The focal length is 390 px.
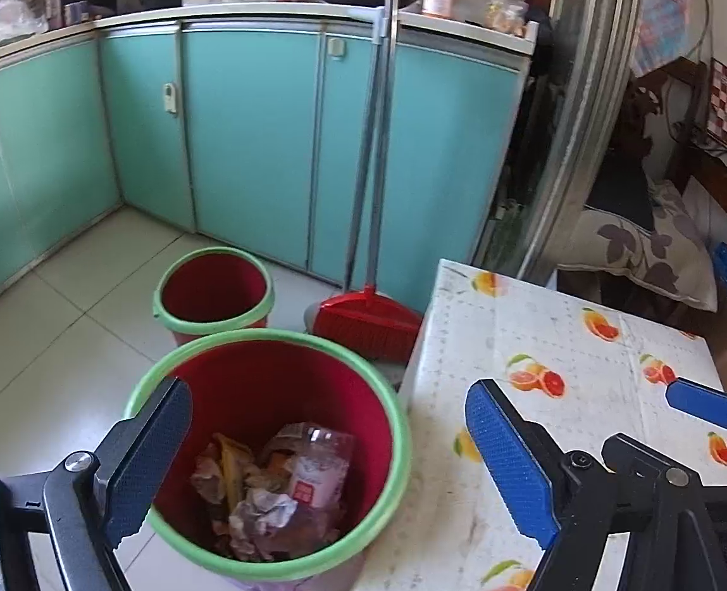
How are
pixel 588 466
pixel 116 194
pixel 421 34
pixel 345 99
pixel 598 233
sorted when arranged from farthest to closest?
1. pixel 116 194
2. pixel 345 99
3. pixel 598 233
4. pixel 421 34
5. pixel 588 466

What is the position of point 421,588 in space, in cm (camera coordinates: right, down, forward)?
(5.4, 24.0, 25.0)

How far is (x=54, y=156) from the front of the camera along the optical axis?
923 millimetres

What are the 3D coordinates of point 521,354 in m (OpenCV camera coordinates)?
(0.197, 0.075, 0.453)

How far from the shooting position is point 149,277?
108.5 centimetres

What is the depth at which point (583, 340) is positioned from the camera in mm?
485

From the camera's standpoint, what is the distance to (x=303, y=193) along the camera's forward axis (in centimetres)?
97.6

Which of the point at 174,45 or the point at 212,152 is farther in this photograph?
the point at 212,152

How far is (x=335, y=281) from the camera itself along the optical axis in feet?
3.68

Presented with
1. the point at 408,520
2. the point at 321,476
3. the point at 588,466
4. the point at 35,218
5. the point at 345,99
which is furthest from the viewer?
the point at 35,218

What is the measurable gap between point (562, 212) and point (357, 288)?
0.63 meters

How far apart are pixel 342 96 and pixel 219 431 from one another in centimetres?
70.7

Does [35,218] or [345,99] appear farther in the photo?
[35,218]

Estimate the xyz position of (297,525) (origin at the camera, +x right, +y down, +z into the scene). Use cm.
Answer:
(-6.9, 26.5, 38.6)

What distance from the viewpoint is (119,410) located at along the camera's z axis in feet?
2.47

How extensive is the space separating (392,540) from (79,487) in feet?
0.95

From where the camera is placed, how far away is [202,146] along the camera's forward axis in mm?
994

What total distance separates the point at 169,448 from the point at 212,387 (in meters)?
0.33

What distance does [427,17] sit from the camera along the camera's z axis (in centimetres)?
58.4

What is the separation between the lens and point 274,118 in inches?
34.08

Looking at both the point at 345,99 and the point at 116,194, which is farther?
the point at 116,194

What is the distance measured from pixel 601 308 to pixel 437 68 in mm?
537

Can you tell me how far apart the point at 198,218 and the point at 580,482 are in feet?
4.23
